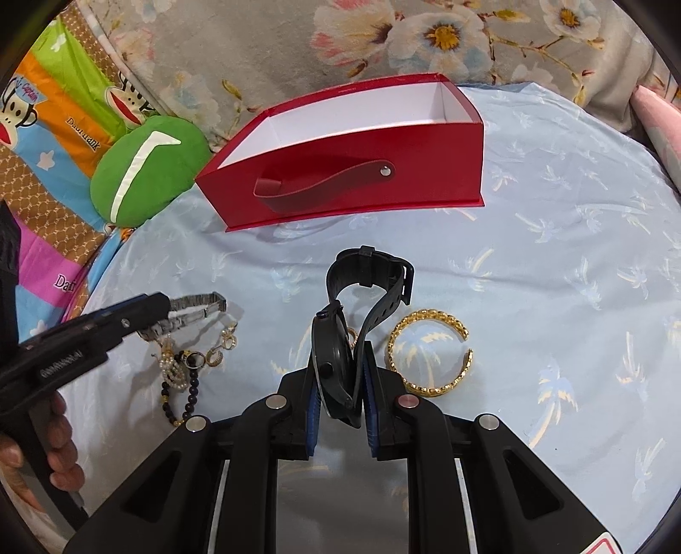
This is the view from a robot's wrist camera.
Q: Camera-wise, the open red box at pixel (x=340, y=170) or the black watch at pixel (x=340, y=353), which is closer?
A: The black watch, by the look of it.
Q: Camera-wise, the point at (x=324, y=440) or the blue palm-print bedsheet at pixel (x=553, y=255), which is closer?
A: The point at (x=324, y=440), by the look of it.
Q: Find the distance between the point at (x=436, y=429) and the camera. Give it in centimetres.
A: Approximately 6.4 cm.
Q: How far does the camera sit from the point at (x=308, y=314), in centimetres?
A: Roughly 21.0 cm.
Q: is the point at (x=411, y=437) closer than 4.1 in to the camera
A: yes
